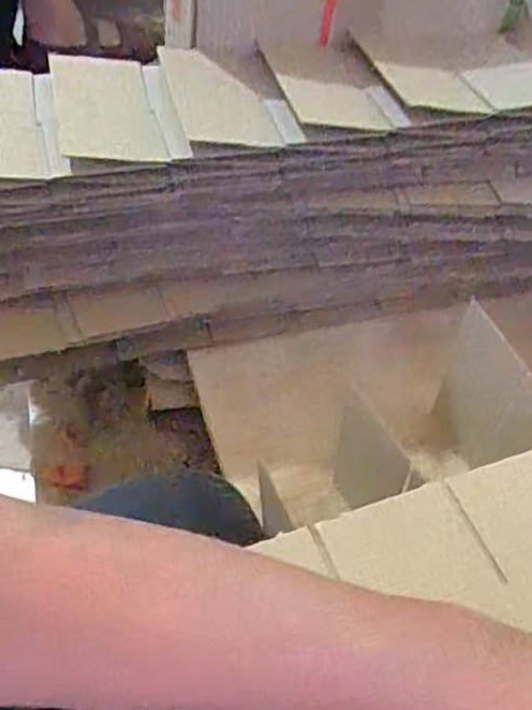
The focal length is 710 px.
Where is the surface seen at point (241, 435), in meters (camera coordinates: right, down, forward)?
(-0.020, 0.068, 0.588)

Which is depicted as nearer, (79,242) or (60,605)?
(60,605)

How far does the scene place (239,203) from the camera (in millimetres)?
550

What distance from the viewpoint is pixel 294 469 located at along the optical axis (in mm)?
559

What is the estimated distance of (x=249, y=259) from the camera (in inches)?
23.23

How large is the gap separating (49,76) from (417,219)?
312 millimetres

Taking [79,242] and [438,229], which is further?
[438,229]

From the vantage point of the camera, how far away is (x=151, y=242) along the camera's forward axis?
55.7cm

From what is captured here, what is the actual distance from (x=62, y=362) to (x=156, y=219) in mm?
157

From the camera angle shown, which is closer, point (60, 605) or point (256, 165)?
point (60, 605)

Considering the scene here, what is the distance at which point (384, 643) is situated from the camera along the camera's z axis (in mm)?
256

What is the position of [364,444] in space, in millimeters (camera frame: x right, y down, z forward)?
(77, 71, 552)

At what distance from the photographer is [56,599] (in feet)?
0.790

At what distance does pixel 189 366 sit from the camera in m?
0.626

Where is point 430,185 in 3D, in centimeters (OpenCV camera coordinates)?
(13.0, -13.3, 57.2)

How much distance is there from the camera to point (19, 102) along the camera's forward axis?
24.50 inches

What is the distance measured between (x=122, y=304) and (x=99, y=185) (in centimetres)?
11.3

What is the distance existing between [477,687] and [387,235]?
414 millimetres

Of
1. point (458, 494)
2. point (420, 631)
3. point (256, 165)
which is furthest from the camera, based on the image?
point (256, 165)

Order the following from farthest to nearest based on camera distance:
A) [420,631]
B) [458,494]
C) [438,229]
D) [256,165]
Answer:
[438,229], [256,165], [458,494], [420,631]

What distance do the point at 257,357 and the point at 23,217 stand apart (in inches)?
8.97

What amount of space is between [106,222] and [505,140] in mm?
311

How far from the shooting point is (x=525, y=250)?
2.073ft
